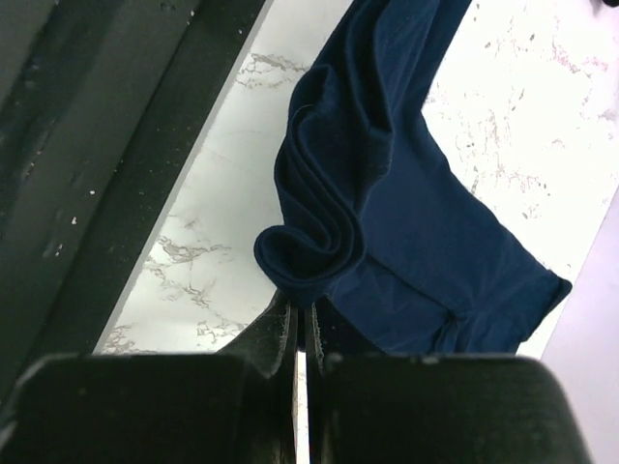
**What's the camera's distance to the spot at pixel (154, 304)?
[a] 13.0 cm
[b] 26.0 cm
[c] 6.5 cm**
b

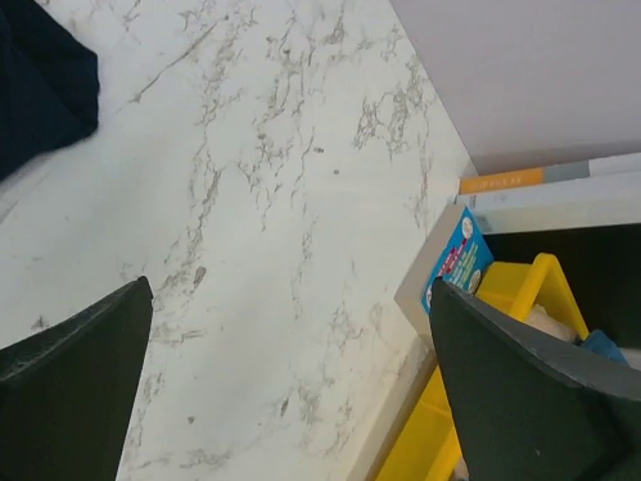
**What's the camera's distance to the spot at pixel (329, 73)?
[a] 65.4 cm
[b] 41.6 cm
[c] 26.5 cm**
b

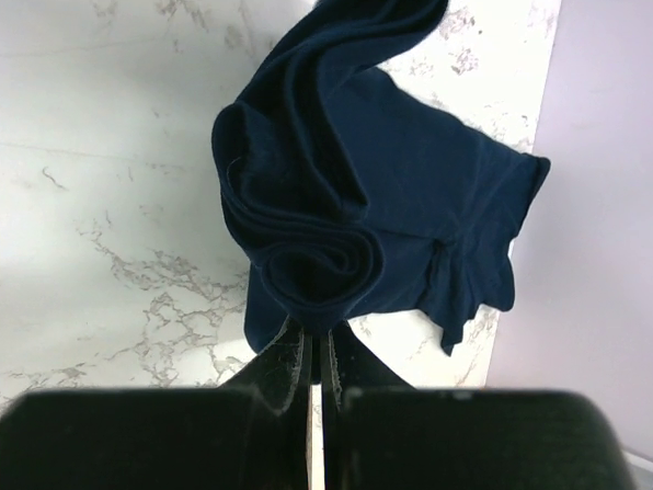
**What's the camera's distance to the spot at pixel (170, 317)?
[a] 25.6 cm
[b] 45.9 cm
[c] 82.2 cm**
a

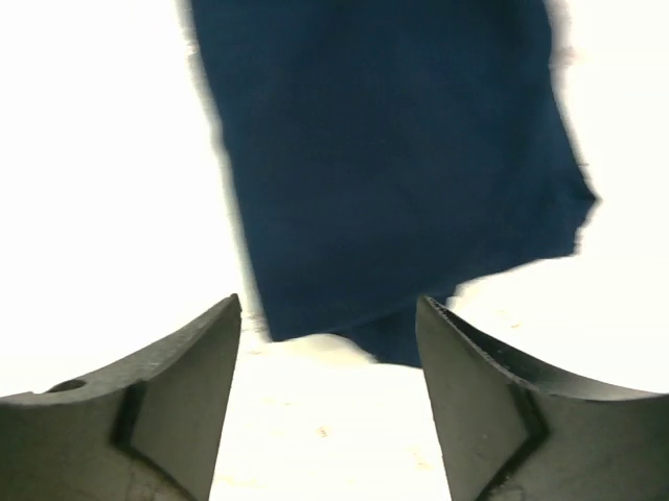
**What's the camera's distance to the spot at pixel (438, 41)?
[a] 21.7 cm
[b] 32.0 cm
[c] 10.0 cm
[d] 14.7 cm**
a

